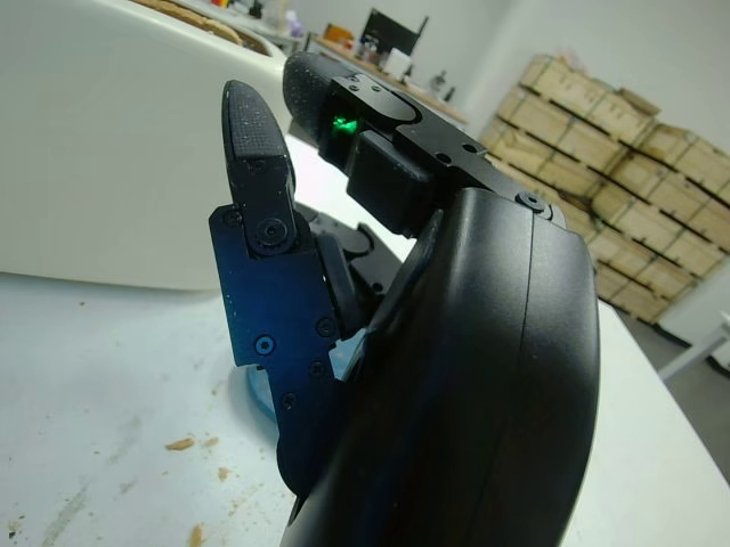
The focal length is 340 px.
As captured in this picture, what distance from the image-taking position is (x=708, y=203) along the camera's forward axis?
88.61 inches

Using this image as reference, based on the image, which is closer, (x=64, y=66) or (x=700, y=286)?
(x=64, y=66)

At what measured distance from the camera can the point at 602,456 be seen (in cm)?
29.4

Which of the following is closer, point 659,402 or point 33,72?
point 33,72

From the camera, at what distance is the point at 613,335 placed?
1.621ft

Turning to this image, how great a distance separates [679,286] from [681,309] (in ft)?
0.752

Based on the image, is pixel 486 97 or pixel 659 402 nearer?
pixel 659 402

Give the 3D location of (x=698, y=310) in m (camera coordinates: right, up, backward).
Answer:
(2.591, -0.310, -2.538)

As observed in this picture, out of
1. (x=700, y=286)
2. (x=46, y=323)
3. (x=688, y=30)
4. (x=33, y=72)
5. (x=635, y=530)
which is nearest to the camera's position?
(x=33, y=72)

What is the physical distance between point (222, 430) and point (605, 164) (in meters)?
3.066

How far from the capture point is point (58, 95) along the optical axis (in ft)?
0.455

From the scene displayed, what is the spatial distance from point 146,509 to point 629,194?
3059 mm

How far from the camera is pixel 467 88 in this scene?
8.761 feet

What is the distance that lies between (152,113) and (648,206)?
3055 millimetres

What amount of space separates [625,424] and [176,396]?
41.4 cm

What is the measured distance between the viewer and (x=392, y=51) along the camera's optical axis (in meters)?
2.279

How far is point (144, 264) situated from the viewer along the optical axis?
207mm

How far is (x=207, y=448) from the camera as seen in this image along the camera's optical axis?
0.171 m

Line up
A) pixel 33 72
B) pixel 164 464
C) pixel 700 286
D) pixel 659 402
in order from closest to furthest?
pixel 33 72
pixel 164 464
pixel 659 402
pixel 700 286

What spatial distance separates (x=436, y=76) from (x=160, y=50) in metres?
2.866

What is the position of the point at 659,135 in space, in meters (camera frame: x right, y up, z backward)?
(2.016, 0.890, -2.235)

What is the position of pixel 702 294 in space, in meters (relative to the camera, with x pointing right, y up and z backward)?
(2.585, -0.188, -2.506)

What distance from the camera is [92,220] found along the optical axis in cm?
17.9
